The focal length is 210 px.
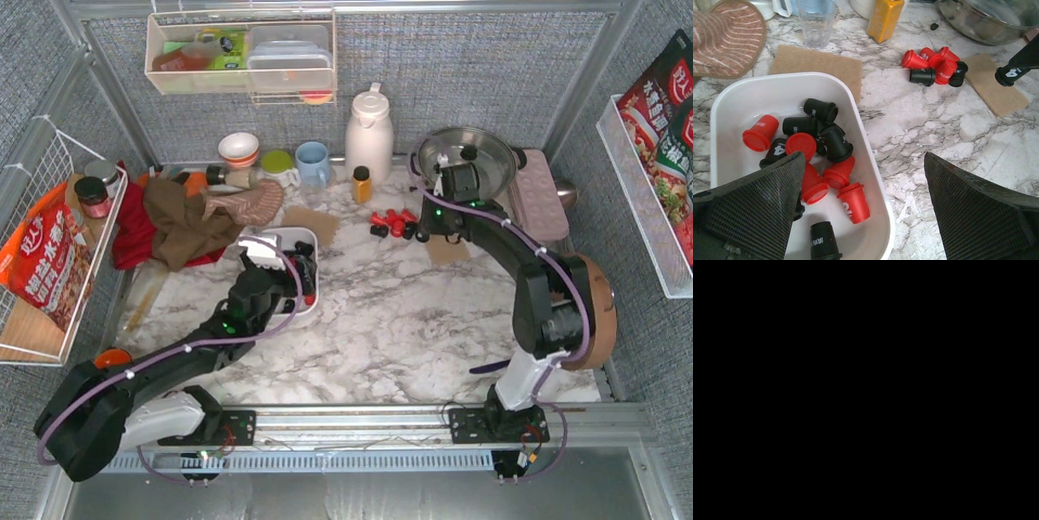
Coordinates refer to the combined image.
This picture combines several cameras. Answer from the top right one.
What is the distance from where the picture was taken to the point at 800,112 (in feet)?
1.041

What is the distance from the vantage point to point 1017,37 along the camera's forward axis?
1.572 ft

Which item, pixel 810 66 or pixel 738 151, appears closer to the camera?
pixel 738 151

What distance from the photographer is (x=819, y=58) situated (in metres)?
0.370

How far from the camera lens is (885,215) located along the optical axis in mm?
222

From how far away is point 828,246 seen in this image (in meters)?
0.221

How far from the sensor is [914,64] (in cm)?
39.8

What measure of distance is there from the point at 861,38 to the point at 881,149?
0.246m

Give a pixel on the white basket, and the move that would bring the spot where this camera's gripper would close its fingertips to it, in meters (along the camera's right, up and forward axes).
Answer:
[742, 103], offset (-0.153, 0.053, 0.121)

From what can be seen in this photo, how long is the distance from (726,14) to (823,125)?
27.5 centimetres

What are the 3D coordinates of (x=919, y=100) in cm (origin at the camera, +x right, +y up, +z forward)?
(9.8, 5.4, 38.6)

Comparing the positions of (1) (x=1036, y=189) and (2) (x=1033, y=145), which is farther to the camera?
(2) (x=1033, y=145)

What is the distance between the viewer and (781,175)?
4.38 inches

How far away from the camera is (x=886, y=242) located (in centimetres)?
20.9

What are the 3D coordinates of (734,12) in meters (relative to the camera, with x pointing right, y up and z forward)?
(-0.227, 0.205, 0.364)

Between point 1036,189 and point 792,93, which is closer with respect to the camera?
point 792,93

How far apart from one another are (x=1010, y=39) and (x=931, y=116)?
1.001ft

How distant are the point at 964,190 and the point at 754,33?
412mm
